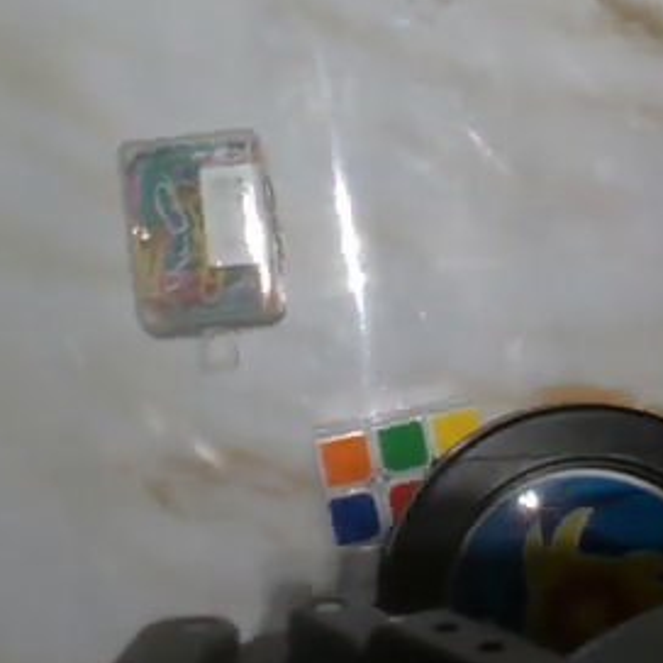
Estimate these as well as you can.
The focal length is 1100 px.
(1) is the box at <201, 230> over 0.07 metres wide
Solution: No
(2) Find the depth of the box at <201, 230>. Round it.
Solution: The box at <201, 230> is at a depth of 0.40 metres.
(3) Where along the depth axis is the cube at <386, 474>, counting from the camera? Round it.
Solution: The image puts the cube at <386, 474> at a depth of 0.36 metres.
